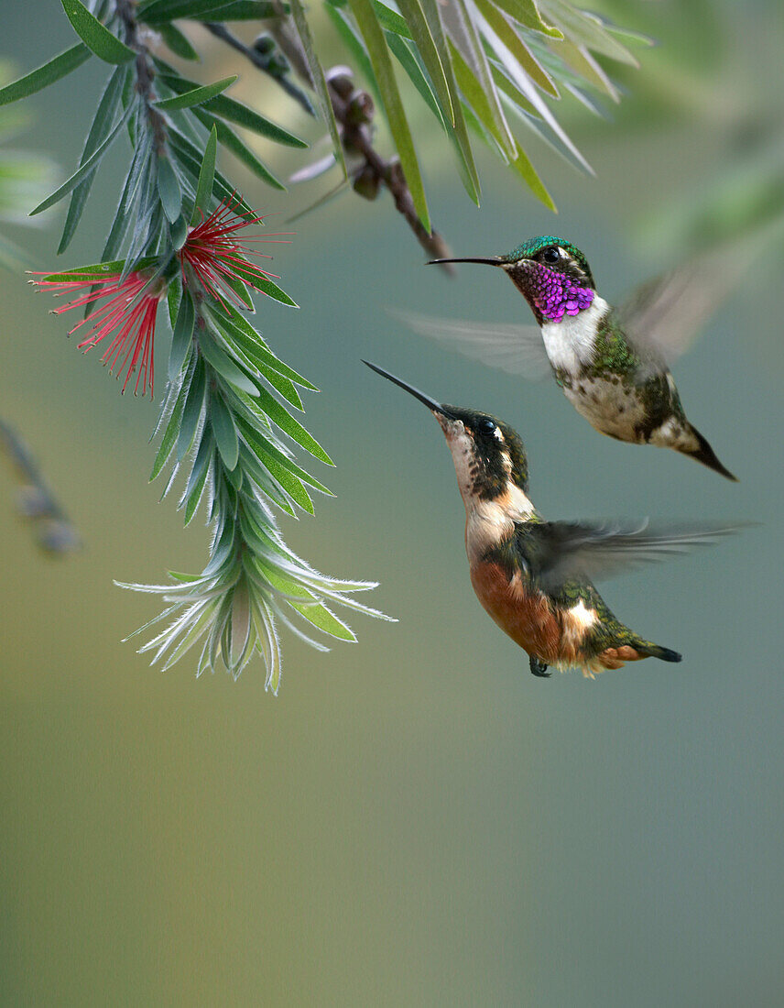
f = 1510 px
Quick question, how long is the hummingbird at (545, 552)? 7.1 centimetres
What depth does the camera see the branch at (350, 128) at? 28.1 centimetres
